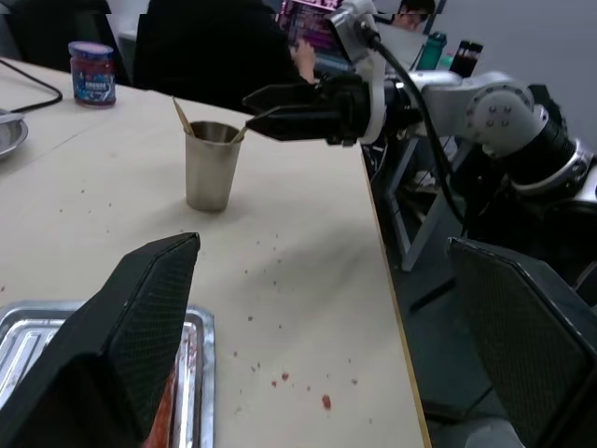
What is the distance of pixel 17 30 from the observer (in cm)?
77.8

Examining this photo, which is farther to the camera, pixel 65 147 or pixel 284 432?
pixel 65 147

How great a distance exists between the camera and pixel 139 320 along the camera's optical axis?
0.065m

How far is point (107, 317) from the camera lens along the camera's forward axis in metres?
0.061

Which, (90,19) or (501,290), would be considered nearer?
(501,290)

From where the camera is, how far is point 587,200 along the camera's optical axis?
0.321m

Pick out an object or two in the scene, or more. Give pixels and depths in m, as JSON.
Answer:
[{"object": "cup", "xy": [210, 168], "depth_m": 0.369}]

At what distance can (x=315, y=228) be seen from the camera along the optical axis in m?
0.433

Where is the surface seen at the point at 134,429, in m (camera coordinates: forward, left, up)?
(0.066, 0.029, -0.037)

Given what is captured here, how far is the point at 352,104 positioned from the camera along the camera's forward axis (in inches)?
11.81

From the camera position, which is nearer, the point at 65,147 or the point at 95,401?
the point at 95,401

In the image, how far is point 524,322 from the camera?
0.069 m

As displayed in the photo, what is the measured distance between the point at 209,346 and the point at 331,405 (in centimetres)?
9.3

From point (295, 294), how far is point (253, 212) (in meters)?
0.134

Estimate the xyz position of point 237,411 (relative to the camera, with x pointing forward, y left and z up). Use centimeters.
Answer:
(23.1, 3.7, -11.8)

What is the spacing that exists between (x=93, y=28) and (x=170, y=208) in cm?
87.7

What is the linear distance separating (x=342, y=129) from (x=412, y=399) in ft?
0.717

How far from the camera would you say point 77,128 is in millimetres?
514
